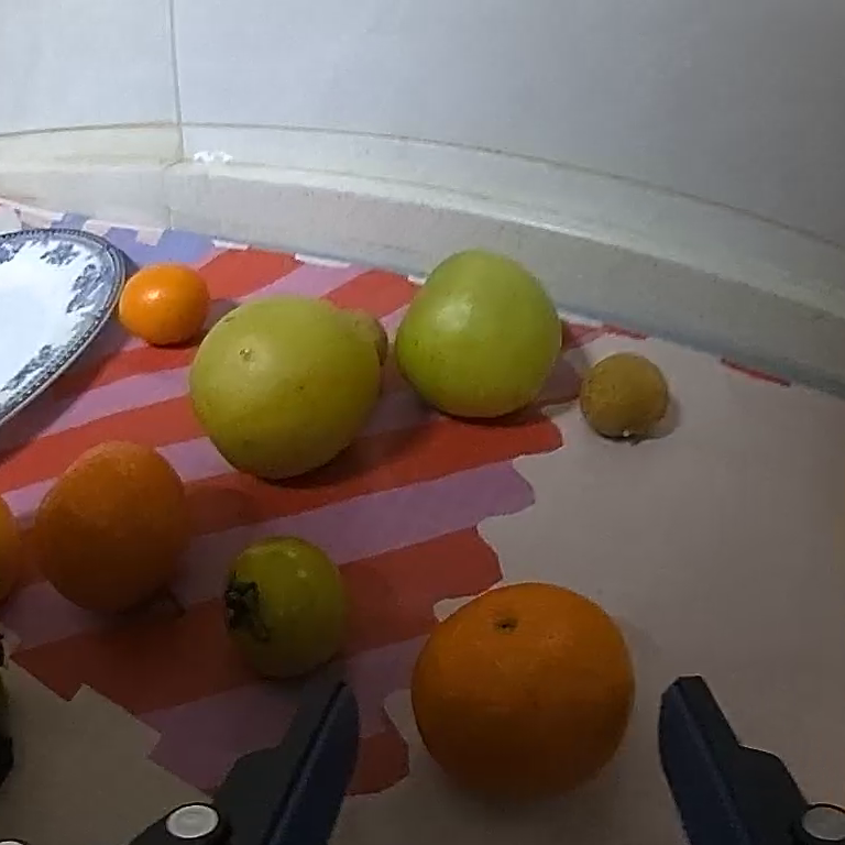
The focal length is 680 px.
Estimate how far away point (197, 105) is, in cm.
24.3
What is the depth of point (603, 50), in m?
0.18
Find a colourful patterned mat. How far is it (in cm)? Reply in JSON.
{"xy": [830, 523], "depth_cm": 19.2}
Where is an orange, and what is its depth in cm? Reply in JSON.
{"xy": [524, 704], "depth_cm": 11.2}
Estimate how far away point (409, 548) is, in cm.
17.3
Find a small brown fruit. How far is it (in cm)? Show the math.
Pixel: (626, 393)
Edges: (584, 419), (666, 378)
Apparent size = √((666 - 584)² + (419 - 378)²) = 92 px
Real size ≈ 2.8 cm
Distance = focal length × real size / apparent size = 680 × 2.8 / 92 = 20.7 cm
